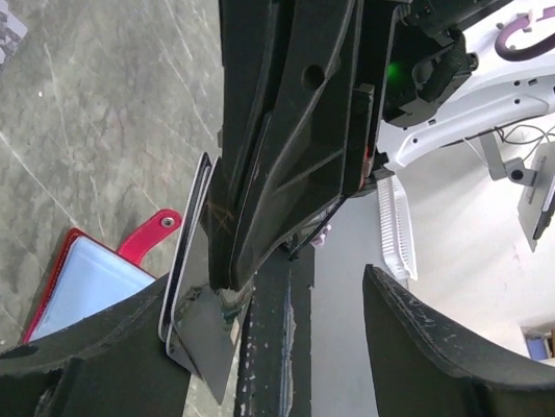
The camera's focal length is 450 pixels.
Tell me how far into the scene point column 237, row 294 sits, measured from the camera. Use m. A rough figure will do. Maybe 0.18 meters.
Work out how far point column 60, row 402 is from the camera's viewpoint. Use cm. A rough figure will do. I'd estimate 6 centimeters.
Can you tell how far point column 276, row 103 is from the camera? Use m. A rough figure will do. Its depth is about 0.17 meters.
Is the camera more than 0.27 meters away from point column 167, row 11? yep
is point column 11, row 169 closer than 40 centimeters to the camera yep
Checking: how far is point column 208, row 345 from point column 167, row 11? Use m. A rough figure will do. approx 0.46 meters
